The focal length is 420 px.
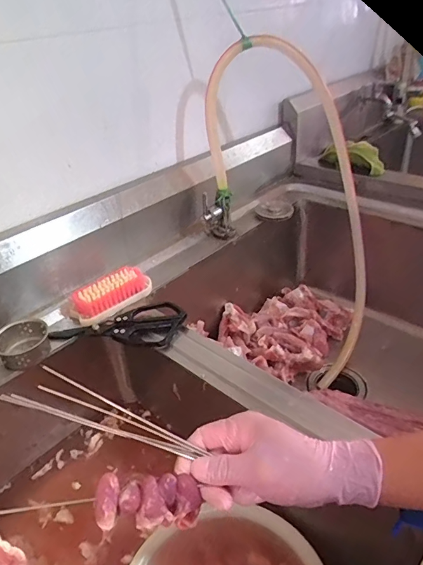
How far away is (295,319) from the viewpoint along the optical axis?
0.974 metres

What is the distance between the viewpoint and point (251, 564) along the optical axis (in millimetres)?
538

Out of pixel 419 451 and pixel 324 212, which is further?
pixel 324 212

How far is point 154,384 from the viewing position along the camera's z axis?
0.729 meters

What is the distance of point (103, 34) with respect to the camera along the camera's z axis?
2.188 feet

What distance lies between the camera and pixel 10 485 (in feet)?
2.109

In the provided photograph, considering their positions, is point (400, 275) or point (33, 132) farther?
point (400, 275)

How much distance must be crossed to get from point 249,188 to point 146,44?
54.3 cm

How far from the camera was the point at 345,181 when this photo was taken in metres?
0.916

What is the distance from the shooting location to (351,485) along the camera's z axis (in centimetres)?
35.3

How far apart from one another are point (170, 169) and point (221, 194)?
0.111 meters

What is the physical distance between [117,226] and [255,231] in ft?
1.047

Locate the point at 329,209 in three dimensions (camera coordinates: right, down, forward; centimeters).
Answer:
(27.0, -16.7, 95.0)

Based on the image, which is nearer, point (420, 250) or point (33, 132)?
point (33, 132)

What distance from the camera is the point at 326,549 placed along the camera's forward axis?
1.682ft

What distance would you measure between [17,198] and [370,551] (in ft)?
2.221

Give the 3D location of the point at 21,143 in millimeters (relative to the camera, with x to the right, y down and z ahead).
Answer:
(-285, -208, 623)

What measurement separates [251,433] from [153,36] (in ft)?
2.186

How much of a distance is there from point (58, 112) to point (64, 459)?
548 mm

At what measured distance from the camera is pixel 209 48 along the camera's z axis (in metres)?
0.750

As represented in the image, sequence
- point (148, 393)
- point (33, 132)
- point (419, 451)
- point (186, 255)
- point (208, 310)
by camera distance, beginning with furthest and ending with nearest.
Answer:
1. point (208, 310)
2. point (186, 255)
3. point (148, 393)
4. point (33, 132)
5. point (419, 451)

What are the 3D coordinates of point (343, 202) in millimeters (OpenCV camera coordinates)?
(296, -180, 932)

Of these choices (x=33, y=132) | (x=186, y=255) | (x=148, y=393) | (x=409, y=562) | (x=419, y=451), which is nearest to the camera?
(x=419, y=451)
